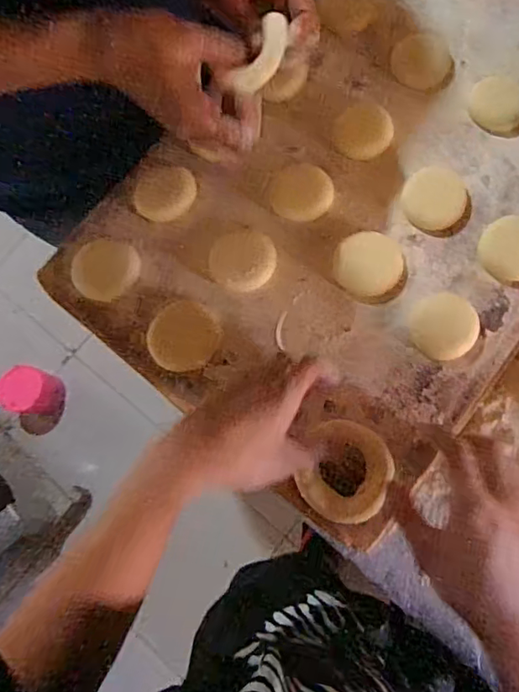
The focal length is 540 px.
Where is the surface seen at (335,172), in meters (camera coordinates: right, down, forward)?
(0.079, -0.176, 0.531)

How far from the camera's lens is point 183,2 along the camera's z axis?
53.9cm

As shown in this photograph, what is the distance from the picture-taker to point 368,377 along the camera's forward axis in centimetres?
48.3

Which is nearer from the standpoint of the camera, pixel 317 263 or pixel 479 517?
pixel 479 517

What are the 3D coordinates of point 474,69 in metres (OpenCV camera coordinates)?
(0.223, -0.287, 0.516)

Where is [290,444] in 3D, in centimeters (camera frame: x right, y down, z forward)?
(2.9, 8.1, 45.7)

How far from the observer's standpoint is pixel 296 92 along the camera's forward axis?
1.812 ft

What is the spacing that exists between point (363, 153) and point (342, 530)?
1.183ft

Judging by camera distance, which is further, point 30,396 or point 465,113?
point 30,396

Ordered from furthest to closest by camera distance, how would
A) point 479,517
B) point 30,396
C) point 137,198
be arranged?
point 30,396, point 137,198, point 479,517

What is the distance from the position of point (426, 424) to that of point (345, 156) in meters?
0.277

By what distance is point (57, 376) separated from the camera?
1580 millimetres

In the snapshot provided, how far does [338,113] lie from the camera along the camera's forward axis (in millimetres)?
543

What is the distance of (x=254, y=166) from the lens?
21.18 inches

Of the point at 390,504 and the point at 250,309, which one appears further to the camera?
the point at 250,309

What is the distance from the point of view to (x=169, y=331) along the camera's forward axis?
1.726ft

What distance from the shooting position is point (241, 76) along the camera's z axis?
432mm

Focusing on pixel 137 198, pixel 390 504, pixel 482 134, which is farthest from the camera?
pixel 137 198

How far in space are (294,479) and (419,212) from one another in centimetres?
27.6

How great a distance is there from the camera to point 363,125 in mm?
537

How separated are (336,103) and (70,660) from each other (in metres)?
0.528

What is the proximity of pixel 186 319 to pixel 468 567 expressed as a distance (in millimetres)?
320

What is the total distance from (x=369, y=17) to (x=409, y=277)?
0.307m
